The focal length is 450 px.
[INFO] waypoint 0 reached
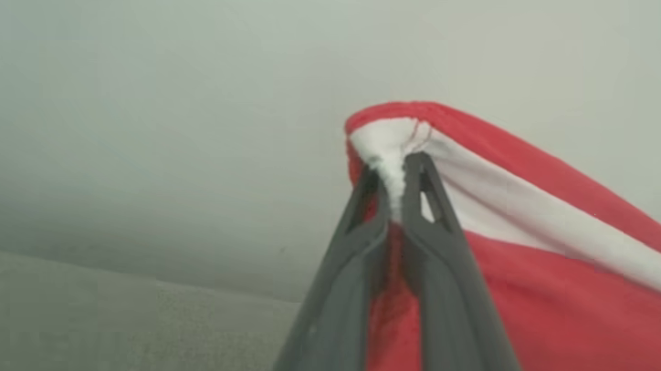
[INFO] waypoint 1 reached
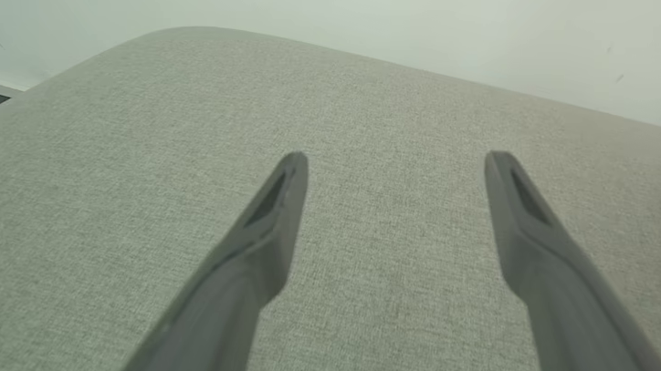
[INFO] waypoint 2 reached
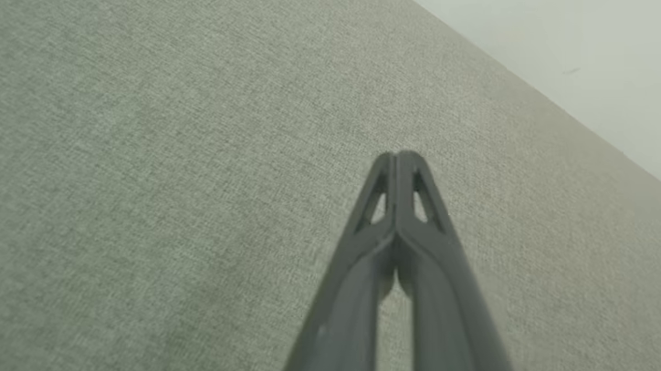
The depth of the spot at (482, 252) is 231 mm.
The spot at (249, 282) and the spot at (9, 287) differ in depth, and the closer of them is the spot at (9, 287).
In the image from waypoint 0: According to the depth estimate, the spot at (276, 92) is 369 mm from the camera.
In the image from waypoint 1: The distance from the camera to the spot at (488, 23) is 603 mm.
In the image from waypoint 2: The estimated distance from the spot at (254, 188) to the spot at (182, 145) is 34 mm.
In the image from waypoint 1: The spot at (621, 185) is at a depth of 317 mm.
